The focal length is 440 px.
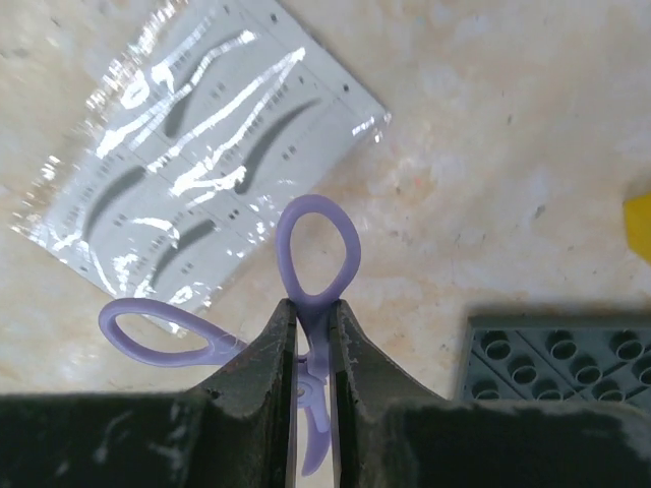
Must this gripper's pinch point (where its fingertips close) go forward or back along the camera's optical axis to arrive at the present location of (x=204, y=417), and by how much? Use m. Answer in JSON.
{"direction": "back", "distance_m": 0.116}

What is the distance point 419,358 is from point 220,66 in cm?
16.8

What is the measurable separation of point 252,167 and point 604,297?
178 millimetres

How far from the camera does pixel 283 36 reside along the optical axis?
16.3cm

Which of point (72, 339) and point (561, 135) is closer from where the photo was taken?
point (561, 135)

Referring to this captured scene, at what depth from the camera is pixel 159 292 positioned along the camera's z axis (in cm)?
21.4

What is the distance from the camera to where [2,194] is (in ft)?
0.640

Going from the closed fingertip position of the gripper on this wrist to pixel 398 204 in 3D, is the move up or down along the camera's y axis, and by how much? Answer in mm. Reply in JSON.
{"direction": "up", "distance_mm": 39}

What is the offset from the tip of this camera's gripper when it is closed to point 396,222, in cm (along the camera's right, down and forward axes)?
(3.4, -3.1, 4.8)

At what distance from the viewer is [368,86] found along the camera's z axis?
0.563 feet

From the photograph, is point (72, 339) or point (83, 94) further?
point (72, 339)

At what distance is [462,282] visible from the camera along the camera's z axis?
0.209m

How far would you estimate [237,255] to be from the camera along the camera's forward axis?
0.205m

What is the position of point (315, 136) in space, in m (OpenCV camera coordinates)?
(-0.004, -0.044, 0.179)

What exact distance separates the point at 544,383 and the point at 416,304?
83 millimetres

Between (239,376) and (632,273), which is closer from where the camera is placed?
(239,376)

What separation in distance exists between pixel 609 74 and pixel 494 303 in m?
0.109

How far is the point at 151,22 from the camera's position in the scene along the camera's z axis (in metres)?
0.163

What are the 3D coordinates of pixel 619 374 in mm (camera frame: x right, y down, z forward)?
(152, 68, 223)

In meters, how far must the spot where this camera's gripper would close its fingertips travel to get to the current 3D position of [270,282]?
0.067

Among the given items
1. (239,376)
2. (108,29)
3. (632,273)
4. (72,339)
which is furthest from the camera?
(72,339)

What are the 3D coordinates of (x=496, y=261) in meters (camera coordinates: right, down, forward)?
(0.080, 0.008, 0.204)

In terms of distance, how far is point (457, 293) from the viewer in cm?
21.2

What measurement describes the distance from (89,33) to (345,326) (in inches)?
5.82

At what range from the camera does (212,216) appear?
19.6cm

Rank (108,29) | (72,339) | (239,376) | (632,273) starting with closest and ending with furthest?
(239,376) → (108,29) → (632,273) → (72,339)

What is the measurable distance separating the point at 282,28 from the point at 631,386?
0.243m
